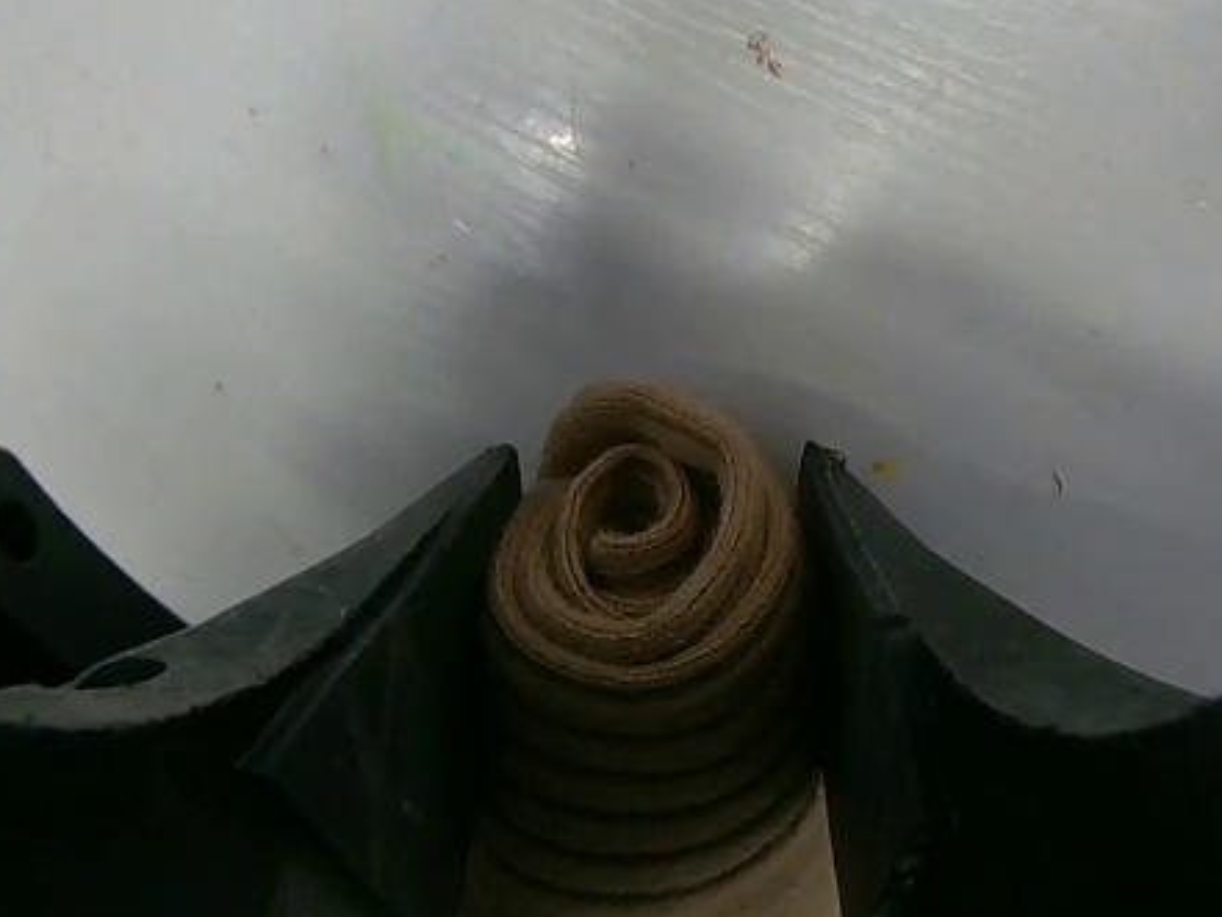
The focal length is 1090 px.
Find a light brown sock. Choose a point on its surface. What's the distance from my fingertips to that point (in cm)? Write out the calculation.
Where the fingertips would meet: pixel (656, 481), depth ~ 14.9 cm
Light brown sock: pixel (652, 871), depth ~ 11.8 cm
Ahead = object depth - fingertip depth = 11.8 - 14.9 = -3.1 cm
Right of the fingertips ~ 0.1 cm
Down from the fingertips ~ 3.9 cm
Total distance = sqrt(ahead**2 + right**2 + down**2) = sqrt((-3.1)**2 + 0.1**2 + 3.9**2) = 5.0 cm
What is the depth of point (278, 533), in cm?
20.4
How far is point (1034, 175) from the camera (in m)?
0.12
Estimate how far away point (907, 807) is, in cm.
7.5
